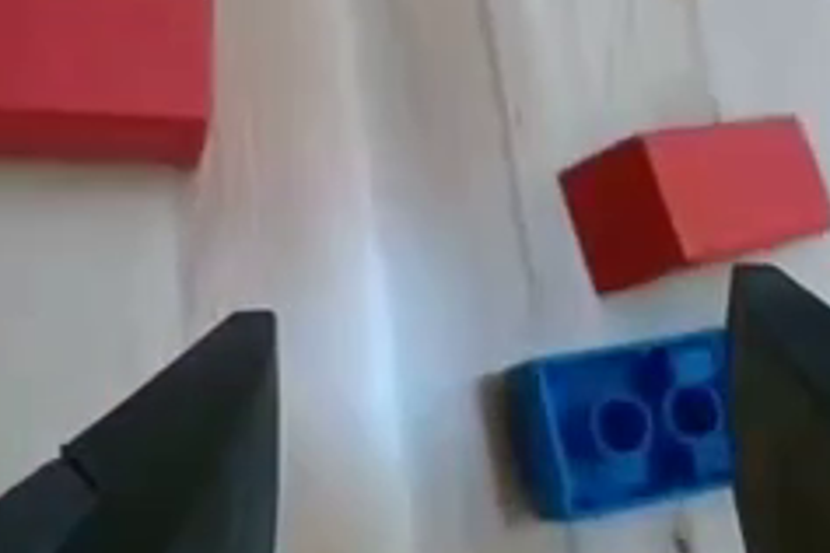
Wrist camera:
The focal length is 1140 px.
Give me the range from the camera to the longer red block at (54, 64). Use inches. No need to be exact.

The longer red block at (54, 64) sits about 9 in away.

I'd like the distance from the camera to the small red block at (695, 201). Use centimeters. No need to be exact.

Depth: 24 cm.

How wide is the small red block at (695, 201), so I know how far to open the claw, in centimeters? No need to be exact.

Approximately 3 cm.

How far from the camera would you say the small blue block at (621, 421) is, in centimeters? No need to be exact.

Estimated at 23 cm.

